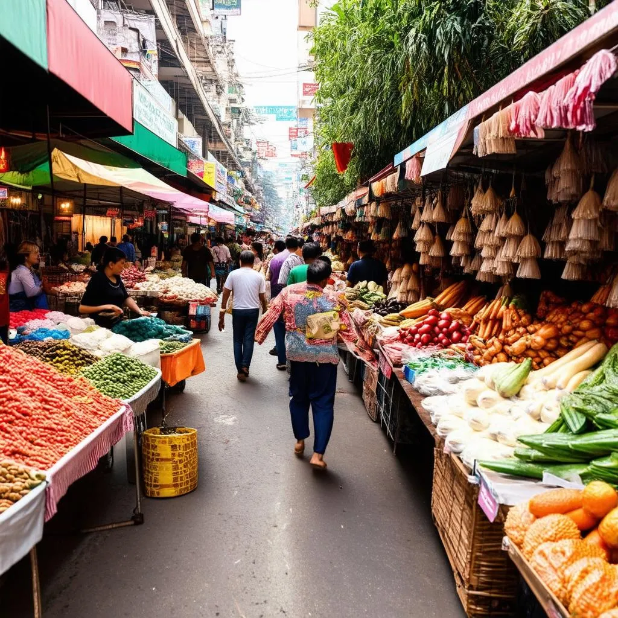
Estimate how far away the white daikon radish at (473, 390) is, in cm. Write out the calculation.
Endpoints: (481, 380), (466, 402)
Physical size: about 19.6 cm
Size in the image = sqrt((481 - 466)^2 + (402 - 380)^2) = 27 px
Focal length: about 520 px
Distance from the camera = focal length * physical size / size in the image = 520 * 19.6 / 27 = 377.5 cm
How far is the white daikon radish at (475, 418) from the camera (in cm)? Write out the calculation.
Endpoints: (464, 418), (489, 418)
Physical size: about 15.9 cm
Size in the image = 489 - 464 = 25 px
Distance from the camera = focal length * physical size / size in the image = 520 * 15.9 / 25 = 330.7 cm
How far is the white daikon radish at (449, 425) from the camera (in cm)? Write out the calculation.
Endpoints: (436, 433), (464, 420)
Physical size: about 20.7 cm
Size in the image = sqrt((464 - 436)^2 + (433 - 420)^2) = 31 px
Distance from the camera = focal length * physical size / size in the image = 520 * 20.7 / 31 = 347.2 cm
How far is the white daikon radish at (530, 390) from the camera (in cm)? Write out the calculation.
Endpoints: (518, 398), (544, 387)
Physical size: about 20.4 cm
Size in the image = sqrt((544 - 518)^2 + (398 - 387)^2) = 28 px
Distance from the camera = focal length * physical size / size in the image = 520 * 20.4 / 28 = 378.9 cm
